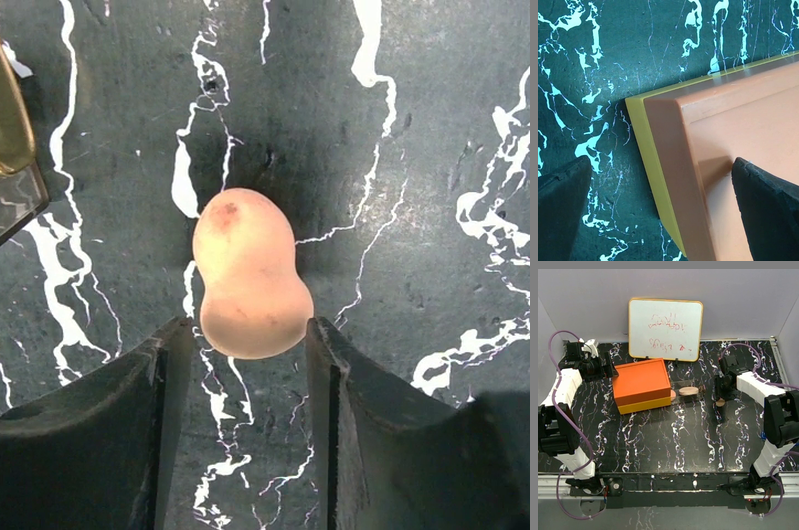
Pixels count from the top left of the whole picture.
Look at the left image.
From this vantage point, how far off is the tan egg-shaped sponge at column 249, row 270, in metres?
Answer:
I'd say 0.149 m.
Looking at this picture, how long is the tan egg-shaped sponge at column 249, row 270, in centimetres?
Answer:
I'd say 5.5 cm.
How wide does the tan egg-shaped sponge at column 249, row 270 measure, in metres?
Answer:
My estimate is 0.030 m.
